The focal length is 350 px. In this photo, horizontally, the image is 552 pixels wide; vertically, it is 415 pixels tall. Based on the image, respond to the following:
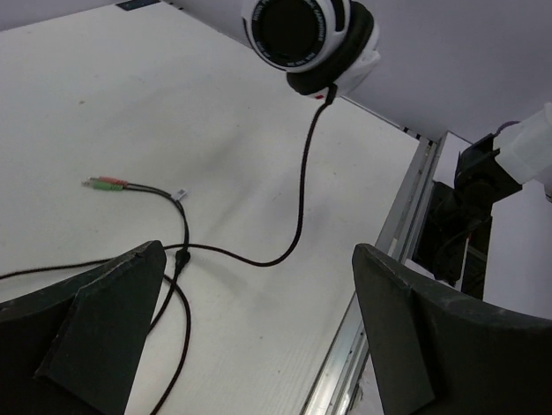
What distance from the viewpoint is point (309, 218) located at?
495 mm

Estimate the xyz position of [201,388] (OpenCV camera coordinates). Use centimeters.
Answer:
(-7.1, 17.1, 32.3)

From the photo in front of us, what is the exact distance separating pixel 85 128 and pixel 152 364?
34.4cm

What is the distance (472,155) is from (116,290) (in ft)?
1.64

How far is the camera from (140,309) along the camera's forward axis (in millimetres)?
124

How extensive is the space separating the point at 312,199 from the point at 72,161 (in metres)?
0.33

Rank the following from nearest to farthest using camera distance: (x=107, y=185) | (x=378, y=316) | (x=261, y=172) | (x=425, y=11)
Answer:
1. (x=378, y=316)
2. (x=107, y=185)
3. (x=261, y=172)
4. (x=425, y=11)

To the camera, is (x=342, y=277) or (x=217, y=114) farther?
(x=217, y=114)

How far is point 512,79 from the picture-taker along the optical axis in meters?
0.65

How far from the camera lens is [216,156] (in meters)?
0.52

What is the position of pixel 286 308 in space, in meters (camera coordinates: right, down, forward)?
(0.012, 0.117, 0.399)

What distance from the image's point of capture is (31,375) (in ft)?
0.22

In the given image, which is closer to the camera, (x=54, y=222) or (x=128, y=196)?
(x=54, y=222)

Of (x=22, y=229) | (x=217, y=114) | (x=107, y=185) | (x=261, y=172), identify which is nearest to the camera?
(x=22, y=229)

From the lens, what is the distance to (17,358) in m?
0.06

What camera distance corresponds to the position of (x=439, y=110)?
0.73 metres

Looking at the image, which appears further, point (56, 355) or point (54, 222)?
point (54, 222)

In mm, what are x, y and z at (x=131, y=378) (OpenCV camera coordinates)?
(-50, 59, 117)

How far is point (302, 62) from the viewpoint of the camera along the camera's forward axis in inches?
12.14

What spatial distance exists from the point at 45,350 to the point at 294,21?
0.29 metres

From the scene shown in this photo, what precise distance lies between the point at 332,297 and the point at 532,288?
34.5 cm

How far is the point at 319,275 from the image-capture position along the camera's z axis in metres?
0.44

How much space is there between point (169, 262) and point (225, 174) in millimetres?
164
